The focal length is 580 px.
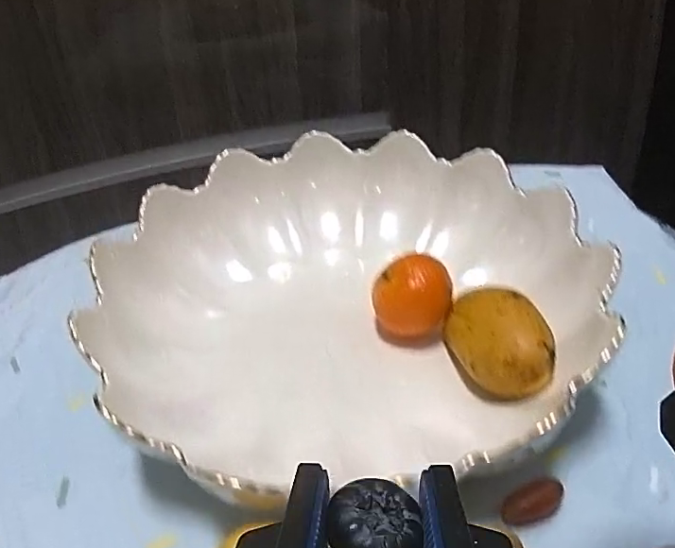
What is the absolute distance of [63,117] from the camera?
2.136 feet

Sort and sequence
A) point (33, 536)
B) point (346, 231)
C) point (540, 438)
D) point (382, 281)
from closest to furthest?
1. point (540, 438)
2. point (33, 536)
3. point (382, 281)
4. point (346, 231)

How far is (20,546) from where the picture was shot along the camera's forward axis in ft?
0.76

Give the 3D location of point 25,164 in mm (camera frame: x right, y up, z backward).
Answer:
(-403, 149, -671)

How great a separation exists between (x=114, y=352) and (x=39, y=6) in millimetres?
516

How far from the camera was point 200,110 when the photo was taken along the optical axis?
0.69m

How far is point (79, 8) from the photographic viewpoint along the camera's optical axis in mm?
580

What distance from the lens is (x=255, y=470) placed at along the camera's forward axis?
9.99 inches

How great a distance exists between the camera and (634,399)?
0.930 feet

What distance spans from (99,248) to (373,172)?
0.623ft

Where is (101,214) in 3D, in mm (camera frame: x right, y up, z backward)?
(-314, 85, -732)

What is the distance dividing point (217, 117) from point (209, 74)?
0.193ft

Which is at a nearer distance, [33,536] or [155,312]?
[33,536]

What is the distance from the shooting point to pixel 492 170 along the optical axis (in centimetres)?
36.8

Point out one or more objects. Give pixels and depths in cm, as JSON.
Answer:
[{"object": "scalloped white bowl", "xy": [211, 336], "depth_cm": 33.8}, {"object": "dark wrinkly berry", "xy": [376, 527], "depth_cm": 10.4}, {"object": "brown-spotted yellow fruit", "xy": [499, 341], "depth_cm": 27.2}, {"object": "small orange", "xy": [411, 297], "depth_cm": 30.8}]

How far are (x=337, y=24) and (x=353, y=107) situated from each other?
0.12m

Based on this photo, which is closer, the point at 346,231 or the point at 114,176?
the point at 346,231

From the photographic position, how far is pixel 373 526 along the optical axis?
0.342 feet
